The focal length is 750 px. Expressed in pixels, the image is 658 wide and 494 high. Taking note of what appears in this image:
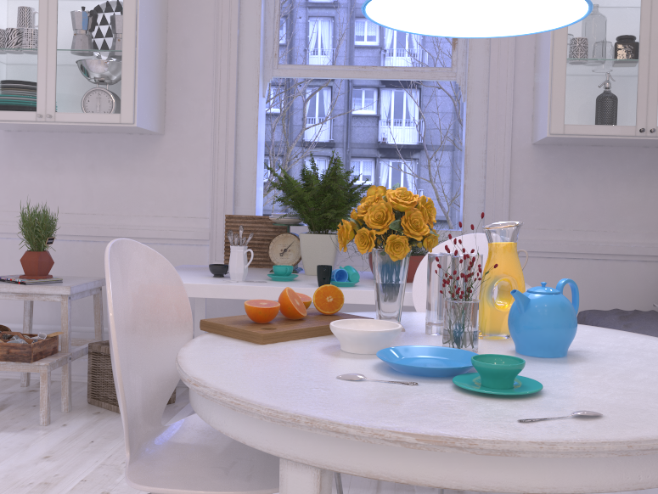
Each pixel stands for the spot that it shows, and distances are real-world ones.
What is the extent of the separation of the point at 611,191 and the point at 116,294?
2.75m

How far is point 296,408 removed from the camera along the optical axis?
1092 millimetres

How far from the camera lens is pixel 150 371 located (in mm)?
1584

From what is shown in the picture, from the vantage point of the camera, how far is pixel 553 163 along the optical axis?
356 cm

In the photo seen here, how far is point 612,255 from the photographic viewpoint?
3.54m

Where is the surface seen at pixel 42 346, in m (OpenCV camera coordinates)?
(-1.16, 0.40, 3.11)

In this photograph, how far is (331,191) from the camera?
3106mm

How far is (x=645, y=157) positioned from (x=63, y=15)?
2.75 m

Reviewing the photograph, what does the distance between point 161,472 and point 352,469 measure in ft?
1.58

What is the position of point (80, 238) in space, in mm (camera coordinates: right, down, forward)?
(-1242, -41, 3806)

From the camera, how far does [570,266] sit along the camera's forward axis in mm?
3574

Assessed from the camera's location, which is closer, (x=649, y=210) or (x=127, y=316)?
(x=127, y=316)

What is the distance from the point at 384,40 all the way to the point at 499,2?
1.72 metres

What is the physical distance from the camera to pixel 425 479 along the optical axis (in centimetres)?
101

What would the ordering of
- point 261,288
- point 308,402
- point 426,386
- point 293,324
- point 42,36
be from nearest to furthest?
1. point 308,402
2. point 426,386
3. point 293,324
4. point 261,288
5. point 42,36

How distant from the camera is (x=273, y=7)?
3782mm

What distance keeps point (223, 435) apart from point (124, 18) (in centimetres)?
233

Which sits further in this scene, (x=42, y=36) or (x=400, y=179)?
(x=400, y=179)

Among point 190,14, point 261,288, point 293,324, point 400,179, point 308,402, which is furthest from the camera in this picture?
point 400,179

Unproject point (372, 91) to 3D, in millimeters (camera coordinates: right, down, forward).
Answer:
(402, -1445, 6930)

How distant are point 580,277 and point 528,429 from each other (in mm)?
2727

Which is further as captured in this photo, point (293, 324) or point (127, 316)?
point (293, 324)

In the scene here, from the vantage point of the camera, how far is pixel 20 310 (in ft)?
12.7
